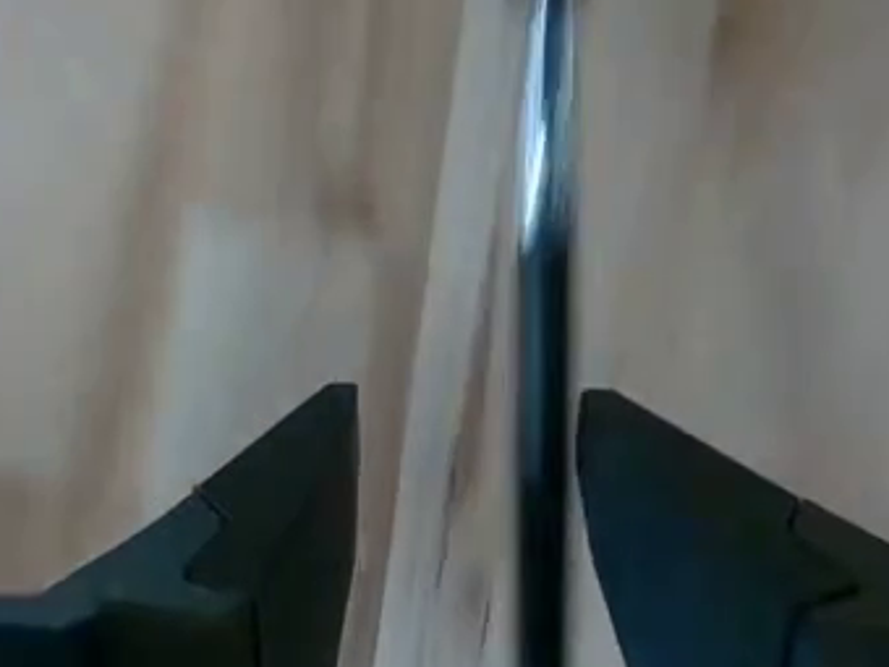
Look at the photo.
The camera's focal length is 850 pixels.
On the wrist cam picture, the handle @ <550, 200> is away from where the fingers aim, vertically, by 2.0 centimeters up.
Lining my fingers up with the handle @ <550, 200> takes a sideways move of 1.4 centimeters right.
